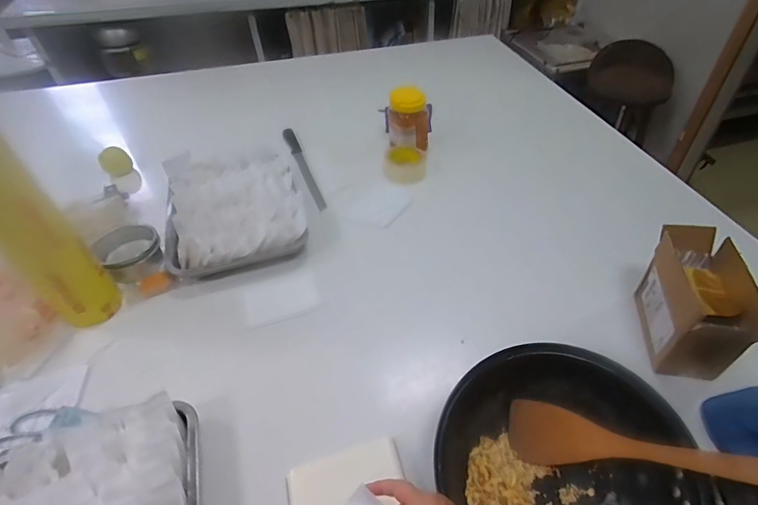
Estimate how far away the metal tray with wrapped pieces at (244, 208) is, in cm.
91.4
